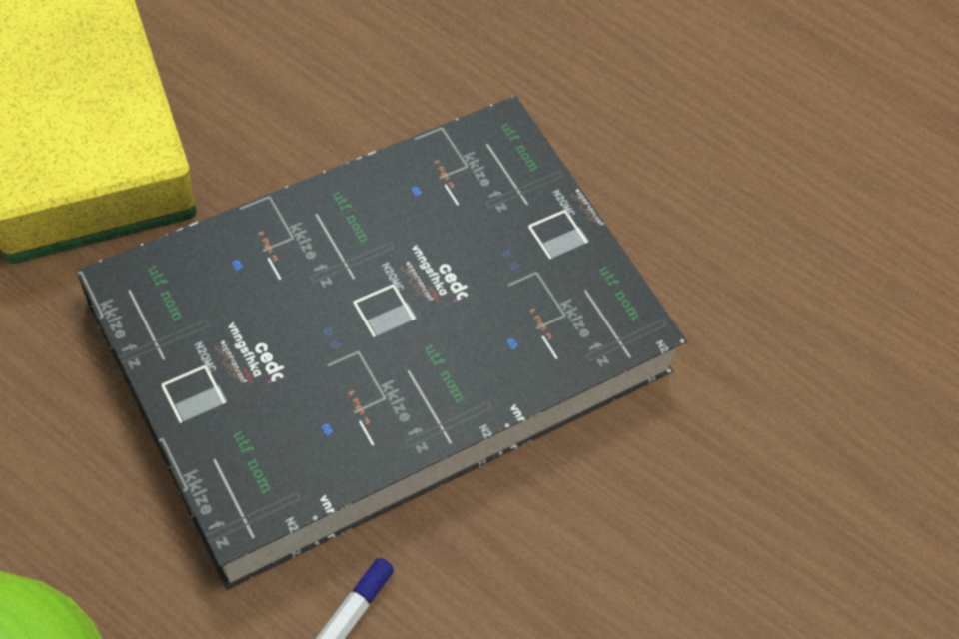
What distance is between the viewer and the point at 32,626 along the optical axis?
36.9cm

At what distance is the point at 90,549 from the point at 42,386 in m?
0.063

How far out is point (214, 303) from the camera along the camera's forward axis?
0.469 metres

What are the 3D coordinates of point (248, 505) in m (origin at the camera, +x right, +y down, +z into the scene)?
(-0.074, 0.059, 0.434)

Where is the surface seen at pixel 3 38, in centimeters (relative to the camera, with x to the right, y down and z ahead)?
(-17.7, -10.5, 50.7)

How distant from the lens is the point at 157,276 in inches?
18.58

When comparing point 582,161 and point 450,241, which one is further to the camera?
point 582,161

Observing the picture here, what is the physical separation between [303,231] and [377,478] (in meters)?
0.099

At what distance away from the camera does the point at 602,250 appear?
49.2cm

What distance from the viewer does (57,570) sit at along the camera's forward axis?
17.44 inches

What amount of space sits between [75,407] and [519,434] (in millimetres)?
154

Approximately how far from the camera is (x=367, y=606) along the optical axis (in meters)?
0.441

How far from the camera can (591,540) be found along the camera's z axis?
463mm

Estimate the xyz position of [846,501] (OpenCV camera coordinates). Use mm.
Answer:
(129, 64, 478)

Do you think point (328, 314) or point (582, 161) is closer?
point (328, 314)

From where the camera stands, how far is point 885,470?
0.485 metres

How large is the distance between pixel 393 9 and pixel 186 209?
132mm

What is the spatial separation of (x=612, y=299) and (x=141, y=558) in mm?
183

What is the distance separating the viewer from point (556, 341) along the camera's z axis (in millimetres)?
472

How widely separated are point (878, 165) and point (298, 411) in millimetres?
260
